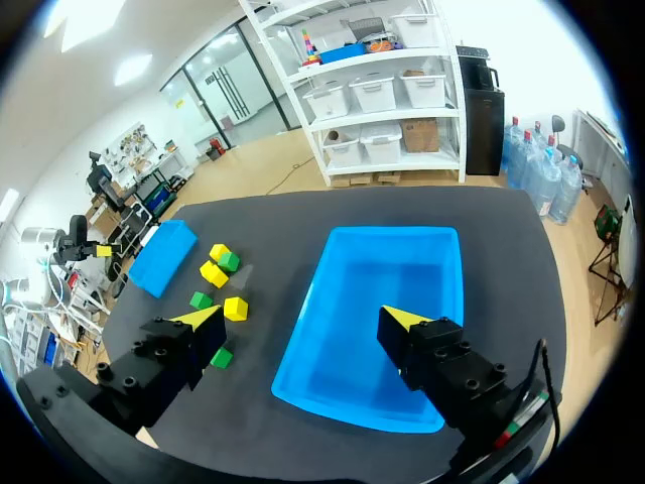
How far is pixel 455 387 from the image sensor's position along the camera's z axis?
39 mm

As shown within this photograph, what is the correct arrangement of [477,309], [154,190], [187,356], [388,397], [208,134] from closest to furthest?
1. [187,356]
2. [388,397]
3. [477,309]
4. [154,190]
5. [208,134]

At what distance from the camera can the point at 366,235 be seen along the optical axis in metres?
0.278

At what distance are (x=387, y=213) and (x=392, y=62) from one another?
158.9 centimetres

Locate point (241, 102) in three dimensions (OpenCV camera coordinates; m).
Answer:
(-1.243, -2.422, 3.182)

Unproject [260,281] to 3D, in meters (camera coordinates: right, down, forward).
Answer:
(-0.091, 0.086, 0.382)

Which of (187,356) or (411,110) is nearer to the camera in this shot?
(187,356)

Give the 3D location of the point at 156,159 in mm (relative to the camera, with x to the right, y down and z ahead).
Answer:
(-3241, -1607, 3450)

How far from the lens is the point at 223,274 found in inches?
15.85

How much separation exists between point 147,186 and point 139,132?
1194 millimetres

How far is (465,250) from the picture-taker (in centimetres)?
26.5

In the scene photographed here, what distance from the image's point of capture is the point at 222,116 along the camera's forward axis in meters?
3.500

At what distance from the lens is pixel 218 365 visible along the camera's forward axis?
0.863ft

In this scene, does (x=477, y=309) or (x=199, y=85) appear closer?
(x=477, y=309)

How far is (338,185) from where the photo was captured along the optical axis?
1.715m

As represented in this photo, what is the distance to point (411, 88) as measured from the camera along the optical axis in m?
0.932

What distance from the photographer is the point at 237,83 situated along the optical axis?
2.869 metres

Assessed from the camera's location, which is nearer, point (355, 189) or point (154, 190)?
point (355, 189)

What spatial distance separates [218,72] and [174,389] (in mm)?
4310

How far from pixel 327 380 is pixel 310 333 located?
0.233 ft

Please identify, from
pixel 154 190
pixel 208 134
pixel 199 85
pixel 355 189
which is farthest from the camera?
pixel 208 134

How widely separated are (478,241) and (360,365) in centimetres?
25.8

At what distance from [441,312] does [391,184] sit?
146.1cm
